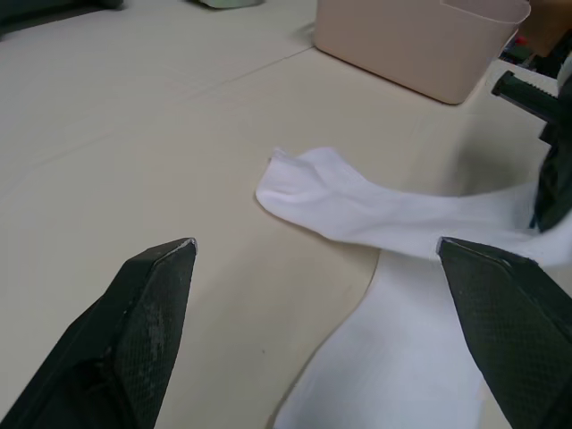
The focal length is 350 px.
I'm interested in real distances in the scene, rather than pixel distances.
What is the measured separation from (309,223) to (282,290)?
2.25 inches

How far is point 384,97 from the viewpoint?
41.6cm

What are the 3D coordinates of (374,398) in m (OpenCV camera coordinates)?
(0.042, 0.087, 0.164)

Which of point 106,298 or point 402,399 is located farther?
point 402,399

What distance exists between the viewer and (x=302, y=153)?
0.989 feet

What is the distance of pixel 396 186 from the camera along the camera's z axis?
0.290 meters

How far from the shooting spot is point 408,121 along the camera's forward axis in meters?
0.384

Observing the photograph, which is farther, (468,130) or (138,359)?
(468,130)

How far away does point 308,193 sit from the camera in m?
0.267

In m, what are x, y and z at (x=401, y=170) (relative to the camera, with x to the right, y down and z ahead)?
(0.102, -0.036, 0.310)

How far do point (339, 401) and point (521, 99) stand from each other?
0.661 feet

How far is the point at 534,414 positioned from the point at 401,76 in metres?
0.436

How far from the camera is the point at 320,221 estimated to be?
247mm

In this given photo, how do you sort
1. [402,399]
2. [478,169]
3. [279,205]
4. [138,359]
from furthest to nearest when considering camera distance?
[478,169] > [279,205] > [402,399] > [138,359]

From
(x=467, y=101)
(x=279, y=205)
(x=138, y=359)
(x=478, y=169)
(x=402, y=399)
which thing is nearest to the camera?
(x=138, y=359)

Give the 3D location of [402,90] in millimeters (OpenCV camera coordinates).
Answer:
(146, -149, 438)

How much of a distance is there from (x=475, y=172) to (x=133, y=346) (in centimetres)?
34.0

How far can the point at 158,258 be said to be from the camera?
0.076m

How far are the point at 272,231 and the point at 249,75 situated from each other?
9.15 inches

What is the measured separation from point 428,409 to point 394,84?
0.388 metres

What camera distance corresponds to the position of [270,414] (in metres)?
0.153

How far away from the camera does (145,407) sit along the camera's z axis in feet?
0.210

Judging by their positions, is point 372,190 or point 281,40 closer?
point 372,190
